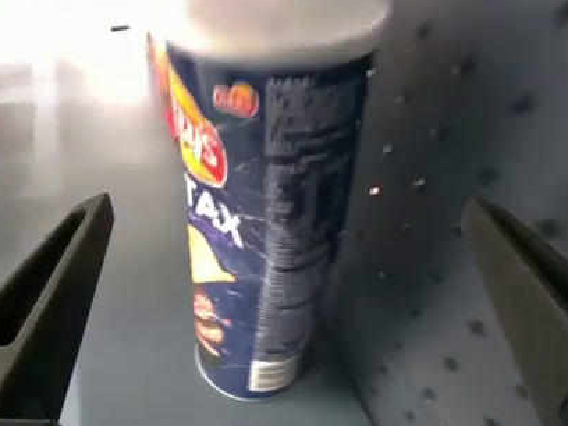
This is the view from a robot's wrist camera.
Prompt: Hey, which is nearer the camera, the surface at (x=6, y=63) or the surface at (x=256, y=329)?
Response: The surface at (x=256, y=329)

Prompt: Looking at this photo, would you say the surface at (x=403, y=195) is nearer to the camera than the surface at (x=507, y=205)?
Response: No

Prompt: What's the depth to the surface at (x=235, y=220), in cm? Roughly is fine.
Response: 16 centimeters

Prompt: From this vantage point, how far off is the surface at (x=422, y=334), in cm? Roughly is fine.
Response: 20 centimeters

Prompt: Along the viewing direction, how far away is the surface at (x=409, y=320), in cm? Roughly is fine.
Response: 21 centimeters

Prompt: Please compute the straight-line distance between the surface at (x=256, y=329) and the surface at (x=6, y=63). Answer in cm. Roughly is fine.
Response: 50 centimeters

